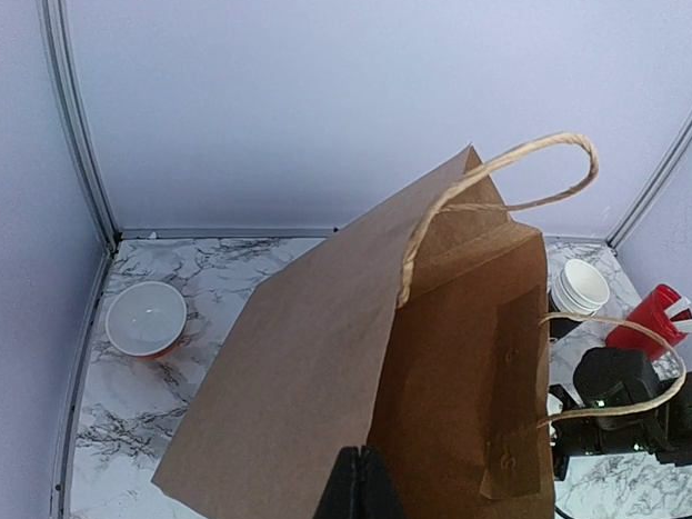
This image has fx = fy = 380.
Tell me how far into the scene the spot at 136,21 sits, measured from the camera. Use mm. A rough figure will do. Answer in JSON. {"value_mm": 378}
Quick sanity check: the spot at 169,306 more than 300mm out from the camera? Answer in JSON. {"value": true}
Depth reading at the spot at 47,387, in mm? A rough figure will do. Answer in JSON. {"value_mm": 386}
